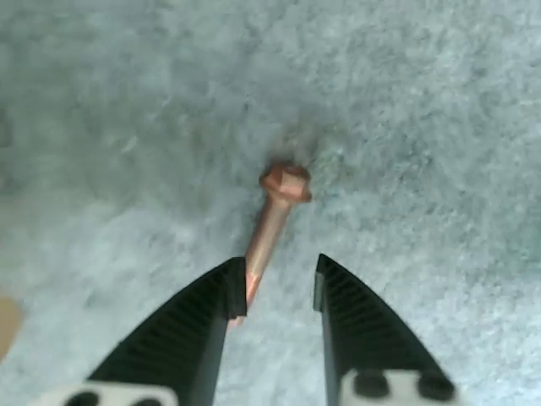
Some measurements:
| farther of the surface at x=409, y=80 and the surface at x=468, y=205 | The surface at x=468, y=205. |
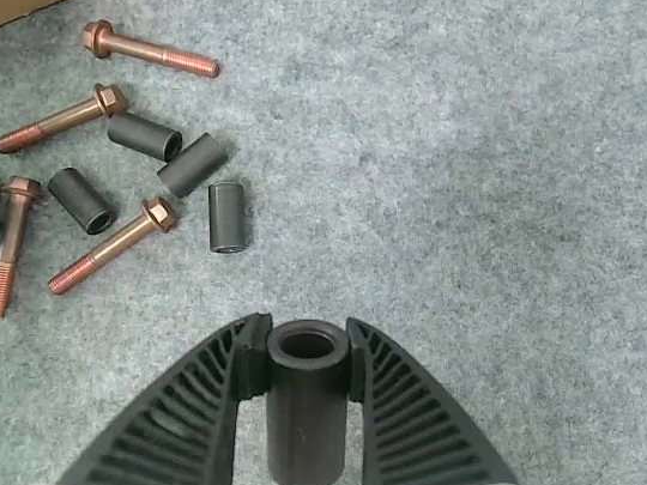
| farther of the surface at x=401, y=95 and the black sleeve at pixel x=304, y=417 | The surface at x=401, y=95. |
